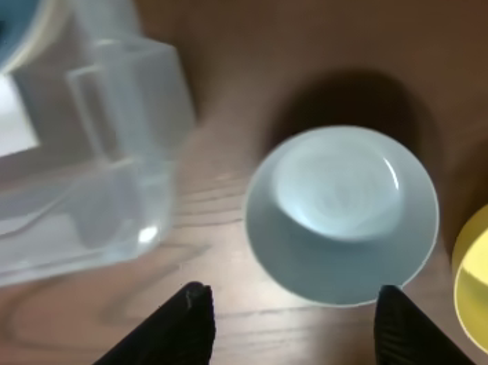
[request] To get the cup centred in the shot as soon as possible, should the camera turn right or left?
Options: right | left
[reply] right
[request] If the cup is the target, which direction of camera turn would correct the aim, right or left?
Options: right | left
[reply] right
